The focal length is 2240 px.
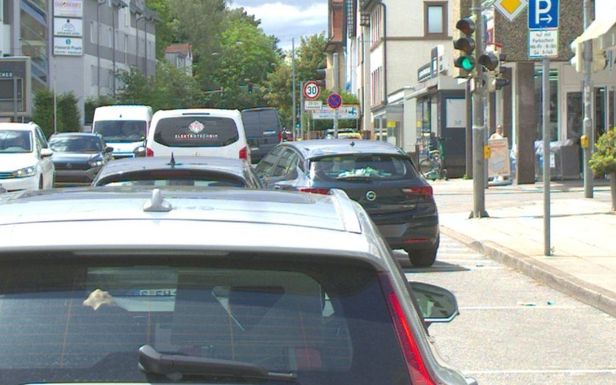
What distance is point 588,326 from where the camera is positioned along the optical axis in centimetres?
1884

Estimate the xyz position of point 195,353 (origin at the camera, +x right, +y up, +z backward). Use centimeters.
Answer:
(-34, -48, -672)

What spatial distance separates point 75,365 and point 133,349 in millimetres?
1382

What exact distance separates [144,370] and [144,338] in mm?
110

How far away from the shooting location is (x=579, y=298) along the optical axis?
71.2 ft

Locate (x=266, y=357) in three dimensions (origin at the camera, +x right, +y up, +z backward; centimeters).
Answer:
(-13, -50, -677)

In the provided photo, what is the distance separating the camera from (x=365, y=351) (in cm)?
511

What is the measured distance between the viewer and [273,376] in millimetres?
6798

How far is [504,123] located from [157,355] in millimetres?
55540

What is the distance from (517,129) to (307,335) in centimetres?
5065

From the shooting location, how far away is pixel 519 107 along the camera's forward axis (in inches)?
2337

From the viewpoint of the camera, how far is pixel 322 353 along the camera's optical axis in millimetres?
6801

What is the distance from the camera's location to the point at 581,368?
15702 mm

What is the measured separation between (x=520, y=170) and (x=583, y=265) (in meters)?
28.9

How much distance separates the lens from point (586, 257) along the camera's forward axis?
83.7 ft

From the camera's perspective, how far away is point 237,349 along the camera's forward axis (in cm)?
677

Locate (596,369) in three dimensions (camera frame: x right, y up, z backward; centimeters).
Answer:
(201, -123, -1569)
